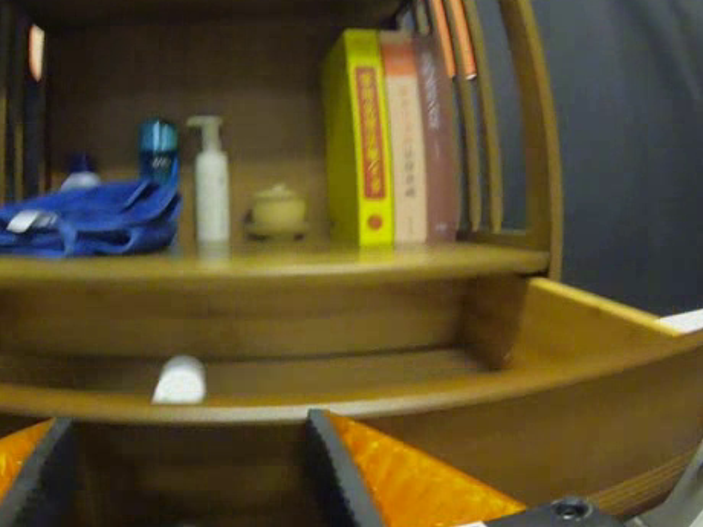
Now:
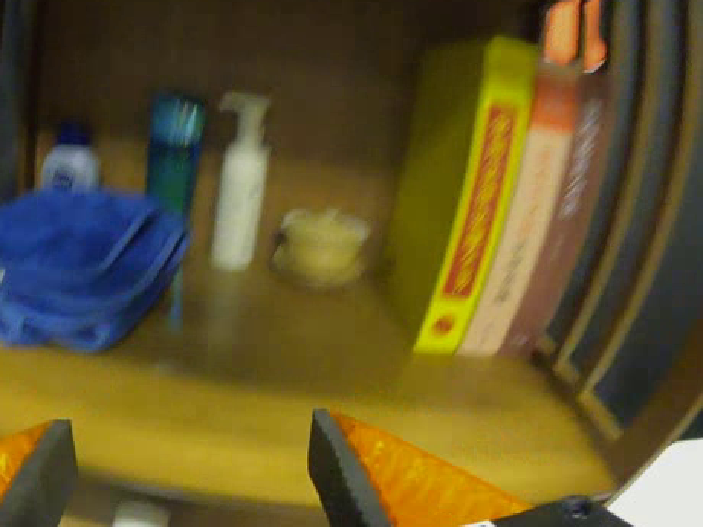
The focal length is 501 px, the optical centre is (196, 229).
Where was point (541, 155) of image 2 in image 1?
[400, 91]
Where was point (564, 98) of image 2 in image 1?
[404, 53]
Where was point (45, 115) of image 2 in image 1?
[57, 157]
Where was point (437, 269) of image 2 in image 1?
[355, 182]
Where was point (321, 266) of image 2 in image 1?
[281, 218]
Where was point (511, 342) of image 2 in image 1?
[434, 230]
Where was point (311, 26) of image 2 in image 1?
[239, 66]
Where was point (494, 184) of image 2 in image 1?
[375, 117]
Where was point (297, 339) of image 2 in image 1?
[272, 248]
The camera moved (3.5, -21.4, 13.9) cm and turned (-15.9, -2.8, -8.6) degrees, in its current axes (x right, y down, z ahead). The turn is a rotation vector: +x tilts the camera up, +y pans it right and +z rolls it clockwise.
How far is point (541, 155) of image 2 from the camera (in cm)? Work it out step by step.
Same point in image 1: (400, 91)
Lens distortion: too large to triangulate
Estimated depth ≈ 31.4 cm
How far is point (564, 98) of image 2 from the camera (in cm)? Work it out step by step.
Same point in image 1: (404, 53)
Lens distortion: too large to triangulate
Estimated depth ≈ 29.7 cm
